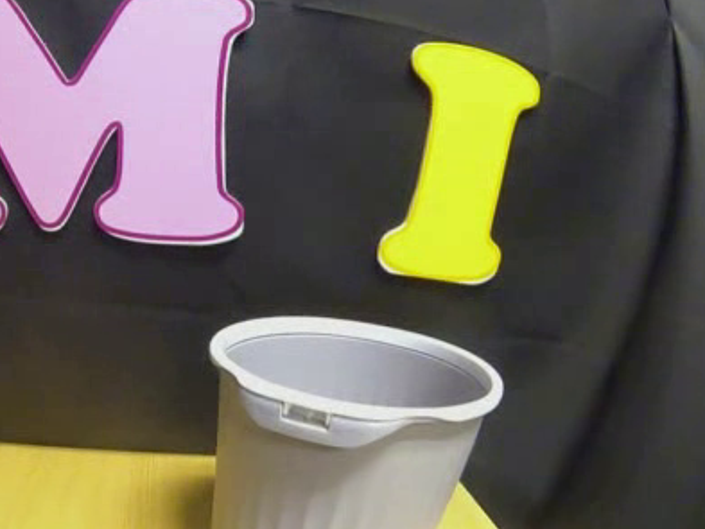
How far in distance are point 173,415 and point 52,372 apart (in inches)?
6.25

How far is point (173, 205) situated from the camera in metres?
0.581

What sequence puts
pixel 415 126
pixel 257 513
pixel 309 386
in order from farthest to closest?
pixel 415 126, pixel 309 386, pixel 257 513

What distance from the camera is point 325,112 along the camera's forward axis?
2.008ft

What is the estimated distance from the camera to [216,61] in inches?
22.05

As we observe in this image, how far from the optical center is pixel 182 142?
22.38 inches

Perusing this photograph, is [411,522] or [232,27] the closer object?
[411,522]

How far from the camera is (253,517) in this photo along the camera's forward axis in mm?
370

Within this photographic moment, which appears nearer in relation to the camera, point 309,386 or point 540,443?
point 309,386

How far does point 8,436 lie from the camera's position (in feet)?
1.932

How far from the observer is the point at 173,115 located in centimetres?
55.8

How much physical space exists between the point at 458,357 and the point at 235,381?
0.211 m

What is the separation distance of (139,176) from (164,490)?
0.398m

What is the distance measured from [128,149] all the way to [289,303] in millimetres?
260

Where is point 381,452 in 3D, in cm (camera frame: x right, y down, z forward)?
(2.4, 13.0, 34.8)

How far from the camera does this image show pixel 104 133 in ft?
1.767

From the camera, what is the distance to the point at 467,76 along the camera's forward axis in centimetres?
64.8

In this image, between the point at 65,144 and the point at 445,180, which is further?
the point at 445,180

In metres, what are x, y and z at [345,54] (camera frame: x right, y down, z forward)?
(0.013, -0.259, 0.604)

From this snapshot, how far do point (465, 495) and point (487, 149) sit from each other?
0.468m

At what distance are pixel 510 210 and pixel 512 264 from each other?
74mm

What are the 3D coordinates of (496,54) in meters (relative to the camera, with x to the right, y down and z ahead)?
(0.202, -0.287, 0.655)

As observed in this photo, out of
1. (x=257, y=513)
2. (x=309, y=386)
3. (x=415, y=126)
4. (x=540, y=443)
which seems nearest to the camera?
(x=257, y=513)
